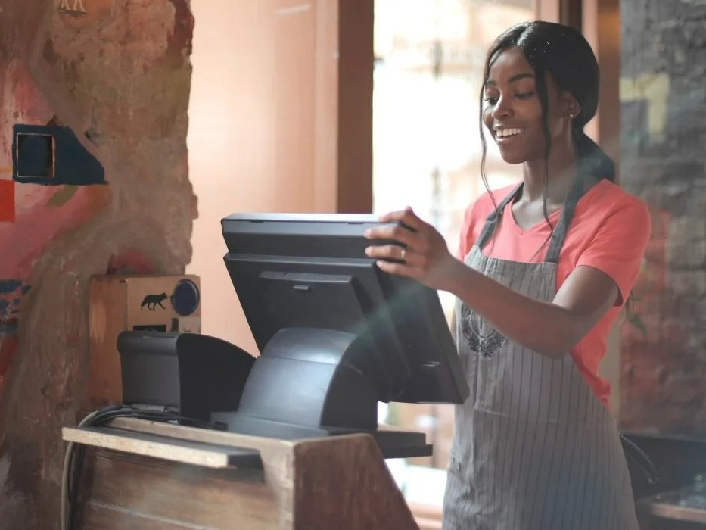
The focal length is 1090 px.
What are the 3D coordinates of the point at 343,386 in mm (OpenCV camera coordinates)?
(-13, 159, 1425)

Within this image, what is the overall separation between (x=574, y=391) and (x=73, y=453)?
0.82 meters

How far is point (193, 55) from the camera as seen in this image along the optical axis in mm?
2317

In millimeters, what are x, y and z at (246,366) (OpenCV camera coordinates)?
(-163, 154, 1662)

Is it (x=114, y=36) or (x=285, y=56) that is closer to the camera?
(x=114, y=36)

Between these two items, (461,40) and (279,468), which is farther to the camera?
(461,40)

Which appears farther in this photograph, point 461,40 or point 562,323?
point 461,40

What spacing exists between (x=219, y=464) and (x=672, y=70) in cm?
270

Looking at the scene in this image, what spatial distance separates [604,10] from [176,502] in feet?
8.93

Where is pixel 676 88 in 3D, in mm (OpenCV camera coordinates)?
(1056, -577, 3545)

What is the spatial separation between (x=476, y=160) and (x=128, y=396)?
9.86 feet

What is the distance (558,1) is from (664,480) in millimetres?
1613

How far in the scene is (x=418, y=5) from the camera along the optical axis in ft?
15.0

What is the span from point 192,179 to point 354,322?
3.24 feet

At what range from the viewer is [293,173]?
2.53 m

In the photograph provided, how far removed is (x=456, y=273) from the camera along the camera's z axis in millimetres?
1431

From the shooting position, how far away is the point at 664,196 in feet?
11.6

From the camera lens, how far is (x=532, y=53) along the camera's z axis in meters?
1.85

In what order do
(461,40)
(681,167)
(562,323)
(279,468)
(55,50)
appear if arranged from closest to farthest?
1. (279,468)
2. (562,323)
3. (55,50)
4. (681,167)
5. (461,40)

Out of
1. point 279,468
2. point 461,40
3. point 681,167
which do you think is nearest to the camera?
point 279,468

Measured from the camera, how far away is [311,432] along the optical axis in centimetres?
140

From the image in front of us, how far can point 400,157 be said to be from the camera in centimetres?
451

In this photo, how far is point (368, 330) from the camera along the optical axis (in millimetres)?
1447
